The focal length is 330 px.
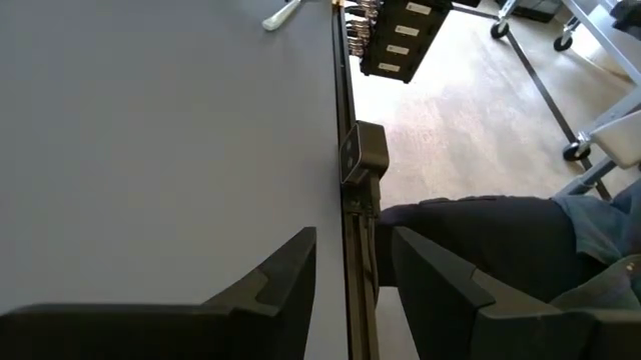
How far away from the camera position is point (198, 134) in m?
0.30

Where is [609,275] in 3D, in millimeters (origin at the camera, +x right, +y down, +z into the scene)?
(443, 143, 497)

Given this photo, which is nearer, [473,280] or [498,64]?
[473,280]

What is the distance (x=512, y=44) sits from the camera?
2.61m

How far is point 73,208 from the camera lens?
236 mm

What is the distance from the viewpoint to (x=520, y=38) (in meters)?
2.71

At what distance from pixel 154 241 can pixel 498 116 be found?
2.20 m

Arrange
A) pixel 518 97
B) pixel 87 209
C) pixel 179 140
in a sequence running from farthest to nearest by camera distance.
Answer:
pixel 518 97, pixel 179 140, pixel 87 209

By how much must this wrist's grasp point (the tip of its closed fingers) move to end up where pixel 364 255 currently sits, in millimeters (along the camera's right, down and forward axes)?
(24, 41, 160)

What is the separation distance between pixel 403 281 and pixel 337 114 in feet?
0.94

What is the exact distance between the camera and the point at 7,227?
0.719 feet

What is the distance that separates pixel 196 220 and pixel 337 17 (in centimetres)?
36.4

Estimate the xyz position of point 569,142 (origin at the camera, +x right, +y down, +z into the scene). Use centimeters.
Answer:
(157.0, -25.9, 204.8)

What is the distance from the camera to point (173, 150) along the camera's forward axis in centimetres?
28.3

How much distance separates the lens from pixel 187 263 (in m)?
0.23

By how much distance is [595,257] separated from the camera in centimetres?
55.1

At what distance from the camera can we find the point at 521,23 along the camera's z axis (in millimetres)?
2883

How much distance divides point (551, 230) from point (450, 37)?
2.23 m

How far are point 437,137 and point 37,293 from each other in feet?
5.83

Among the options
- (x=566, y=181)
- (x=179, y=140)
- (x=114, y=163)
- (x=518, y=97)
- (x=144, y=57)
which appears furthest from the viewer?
(x=518, y=97)

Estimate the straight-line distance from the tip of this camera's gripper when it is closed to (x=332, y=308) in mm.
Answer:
152

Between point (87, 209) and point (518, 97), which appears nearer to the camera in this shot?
point (87, 209)

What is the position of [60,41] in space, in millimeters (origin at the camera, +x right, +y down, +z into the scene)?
(-262, -141, 319)

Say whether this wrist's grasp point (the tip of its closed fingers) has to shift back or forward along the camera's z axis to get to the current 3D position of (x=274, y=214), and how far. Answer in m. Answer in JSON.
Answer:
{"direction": "forward", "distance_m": 0.163}

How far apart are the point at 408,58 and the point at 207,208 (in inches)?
23.30

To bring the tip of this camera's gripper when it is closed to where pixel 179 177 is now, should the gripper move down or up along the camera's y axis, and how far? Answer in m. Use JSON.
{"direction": "up", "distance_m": 0.024}

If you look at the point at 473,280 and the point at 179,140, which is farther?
the point at 179,140
